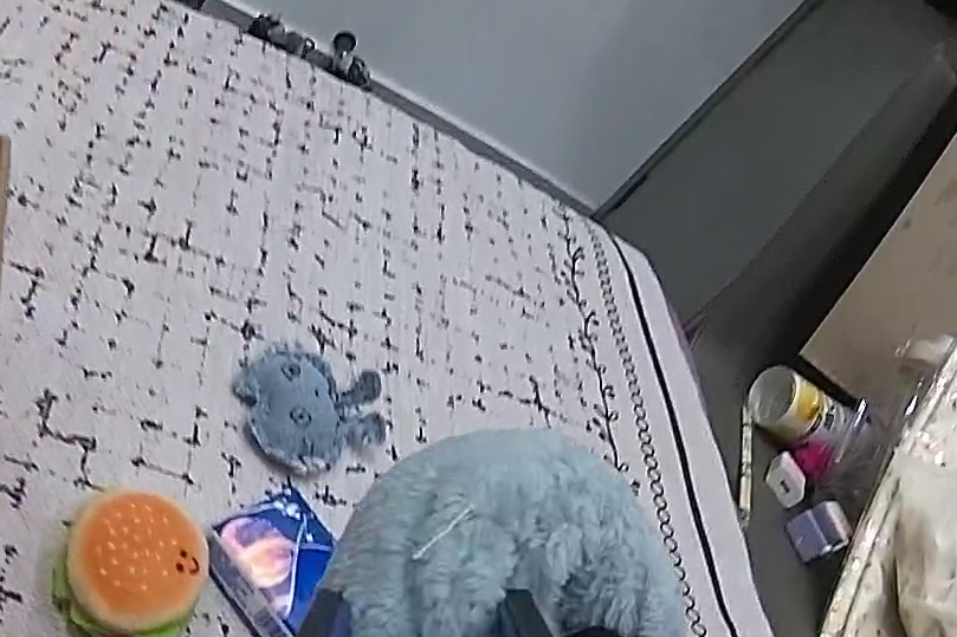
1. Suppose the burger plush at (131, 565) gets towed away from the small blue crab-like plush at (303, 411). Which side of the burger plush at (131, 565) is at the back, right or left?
Right.
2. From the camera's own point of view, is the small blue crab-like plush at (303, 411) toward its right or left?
Left.
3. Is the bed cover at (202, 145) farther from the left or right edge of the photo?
Right.
